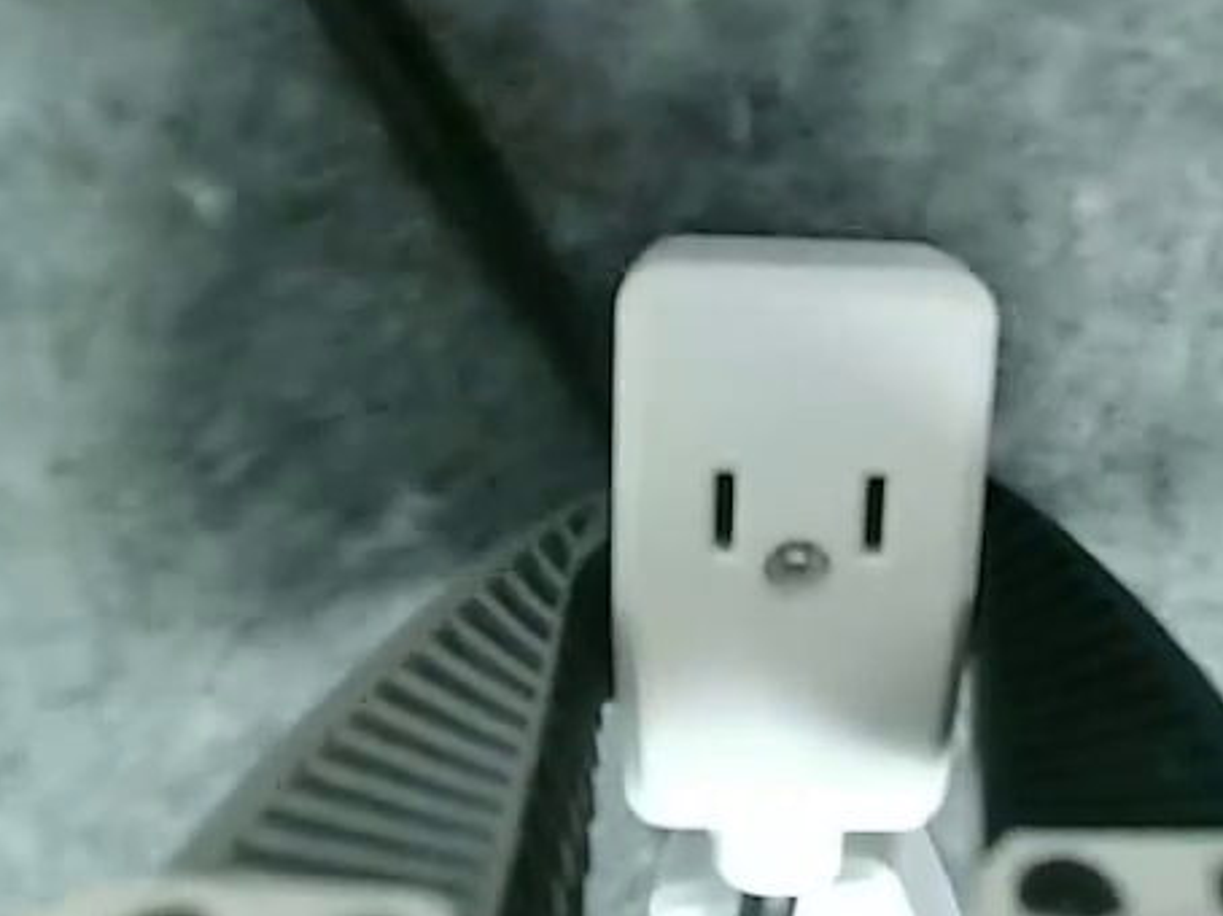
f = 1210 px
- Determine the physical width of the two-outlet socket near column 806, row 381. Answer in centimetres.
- 3.2 centimetres.
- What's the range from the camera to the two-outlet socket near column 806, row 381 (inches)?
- 4.1 inches.
